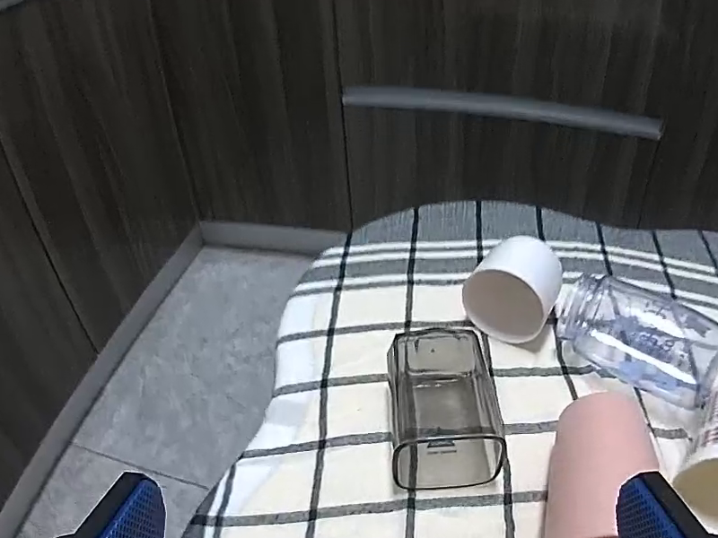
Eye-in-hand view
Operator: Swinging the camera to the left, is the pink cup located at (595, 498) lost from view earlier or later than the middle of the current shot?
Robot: earlier
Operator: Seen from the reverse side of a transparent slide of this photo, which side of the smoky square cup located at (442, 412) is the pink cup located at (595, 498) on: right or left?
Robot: left
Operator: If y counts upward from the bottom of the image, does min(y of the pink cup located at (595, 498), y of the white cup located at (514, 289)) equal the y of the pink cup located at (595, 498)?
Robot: yes
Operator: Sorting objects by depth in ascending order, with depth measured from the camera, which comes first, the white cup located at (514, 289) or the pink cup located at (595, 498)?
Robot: the pink cup
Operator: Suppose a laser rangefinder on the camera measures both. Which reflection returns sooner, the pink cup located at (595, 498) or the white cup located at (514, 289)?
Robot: the pink cup
